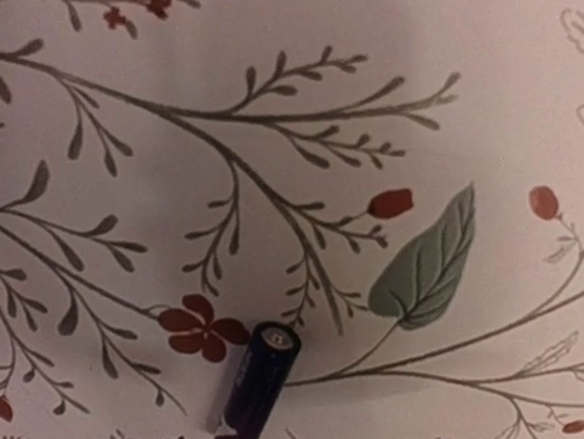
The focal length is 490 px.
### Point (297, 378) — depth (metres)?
The range from the camera to point (297, 378) is 0.108 m.

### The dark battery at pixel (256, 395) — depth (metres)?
The range from the camera to the dark battery at pixel (256, 395) is 0.099 m.

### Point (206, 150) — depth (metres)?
The range from the camera to point (206, 150) is 0.088 m.

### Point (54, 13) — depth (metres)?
The range from the camera to point (54, 13) is 0.079 m.

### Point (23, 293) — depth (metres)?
The range from the camera to point (23, 293) is 0.106 m.

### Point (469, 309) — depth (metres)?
The range from the camera to point (469, 309) is 0.097 m.

